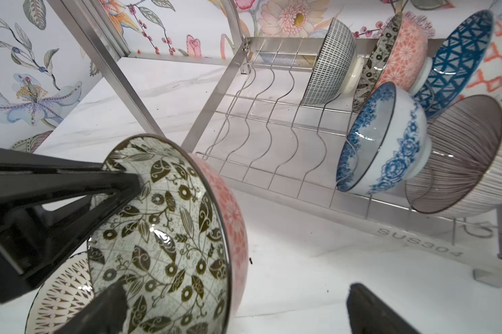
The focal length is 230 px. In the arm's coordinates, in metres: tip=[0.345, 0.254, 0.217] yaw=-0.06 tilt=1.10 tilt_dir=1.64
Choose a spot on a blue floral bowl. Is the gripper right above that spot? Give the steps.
Blue floral bowl: pixel (385, 150)
Going straight down, the gripper lands at: (231, 295)
Error right in the picture ≈ 0.119 m
Error up in the picture ≈ 0.110 m
Picture right, in the arm's axes = (cos(yaw), sin(yaw)) = (cos(-0.06), sin(-0.06)) = (0.998, -0.060)
Picture up, in the arm's axes = (-sin(yaw), cos(yaw)) = (0.060, 0.998)
Move = error right × picture right + error up × picture up = 0.119 × (0.998, -0.060) + 0.110 × (0.060, 0.998) = (0.125, 0.103) m
Target = tip + move = (0.345, 0.254) + (0.125, 0.103) = (0.470, 0.357) m
Length of the move = √(0.125² + 0.103²) = 0.162 m
Lined up (within 0.02 m)? 0.162 ≥ 0.02, so no
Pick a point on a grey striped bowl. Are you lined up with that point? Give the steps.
Grey striped bowl: pixel (480, 135)
Going straight down, the gripper lands at: (231, 295)
Error right in the picture ≈ 0.224 m
Error up in the picture ≈ 0.137 m
Picture right, in the arm's axes = (cos(yaw), sin(yaw)) = (cos(-0.06), sin(-0.06)) = (0.998, -0.060)
Picture up, in the arm's axes = (-sin(yaw), cos(yaw)) = (0.060, 0.998)
Move = error right × picture right + error up × picture up = 0.224 × (0.998, -0.060) + 0.137 × (0.060, 0.998) = (0.232, 0.123) m
Target = tip + move = (0.345, 0.254) + (0.232, 0.123) = (0.577, 0.377) m
Length of the move = √(0.232² + 0.123²) = 0.263 m
Lined up (within 0.02 m)? 0.263 ≥ 0.02, so no
